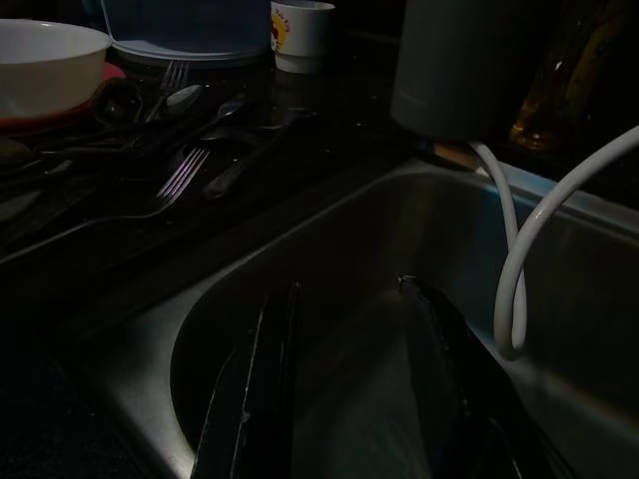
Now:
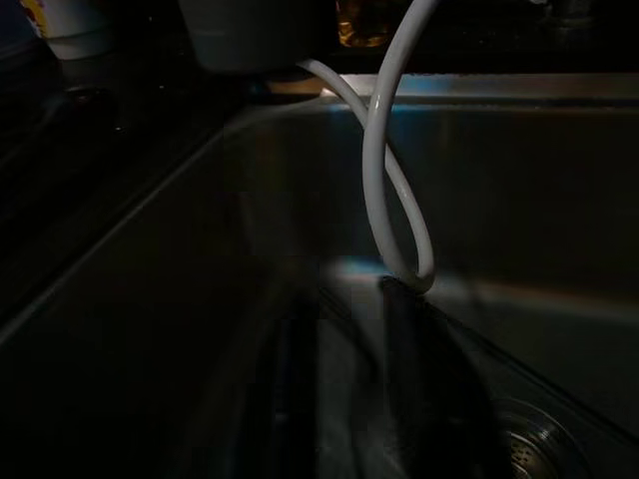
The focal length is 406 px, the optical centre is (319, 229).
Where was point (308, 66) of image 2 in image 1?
[476, 147]
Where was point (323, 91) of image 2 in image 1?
[480, 169]
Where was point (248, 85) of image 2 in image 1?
[420, 142]
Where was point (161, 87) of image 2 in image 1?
[357, 124]
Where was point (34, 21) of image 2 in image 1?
[276, 38]
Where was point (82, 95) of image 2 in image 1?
[305, 115]
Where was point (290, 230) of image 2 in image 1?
[405, 264]
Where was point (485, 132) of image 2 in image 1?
[608, 254]
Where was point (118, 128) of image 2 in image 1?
[327, 150]
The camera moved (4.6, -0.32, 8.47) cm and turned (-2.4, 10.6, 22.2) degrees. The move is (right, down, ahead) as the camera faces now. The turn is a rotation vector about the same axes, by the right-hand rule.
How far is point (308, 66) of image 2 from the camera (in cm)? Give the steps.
Match in image 1: (476, 147)
Lens distortion: small
Corrected for the turn = (476, 147) rotated by (2.4, -10.6, -22.2) degrees = (354, 96)
Shift in x = 354 - 308 = 46 px
Pixels from centre = 354 - 319 = 35 px
Depth = (focal length * move right - pixels from centre * move ahead) / shift = (406 * 4.6 - 35 * 8.47) / 46 = (1867.6 - 296.45) / 46 = 1571.15 / 46 = 34.2 cm
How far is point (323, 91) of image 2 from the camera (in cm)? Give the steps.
Match in image 1: (480, 169)
Lens distortion: small
Corrected for the turn = (480, 169) rotated by (2.4, -10.6, -22.2) degrees = (365, 115)
Shift in x = 365 - 323 = 42 px
Pixels from centre = 365 - 319 = 46 px
Depth = (focal length * move right - pixels from centre * move ahead) / shift = (406 * 4.6 - 46 * 8.47) / 42 = (1867.6 - 389.62) / 42 = 1477.98 / 42 = 35.2 cm
